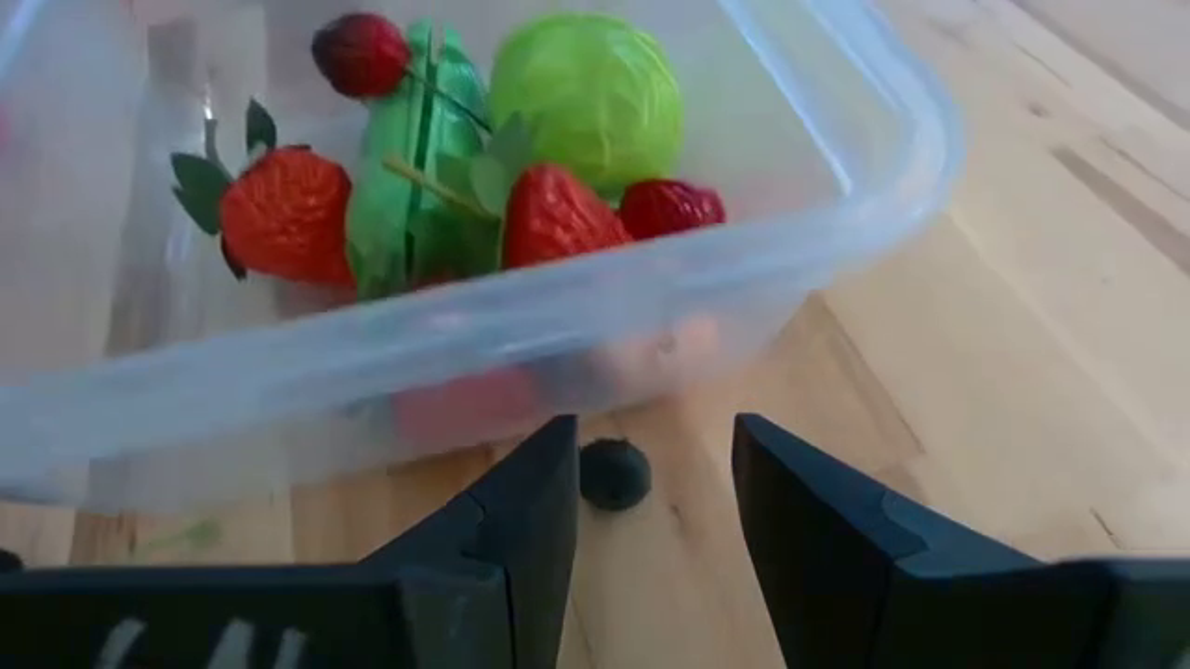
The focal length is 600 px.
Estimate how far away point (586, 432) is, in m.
0.13
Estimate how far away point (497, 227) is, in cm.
11.7
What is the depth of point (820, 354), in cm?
14.3
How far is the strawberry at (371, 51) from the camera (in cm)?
14.7
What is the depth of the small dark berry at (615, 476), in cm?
11.8
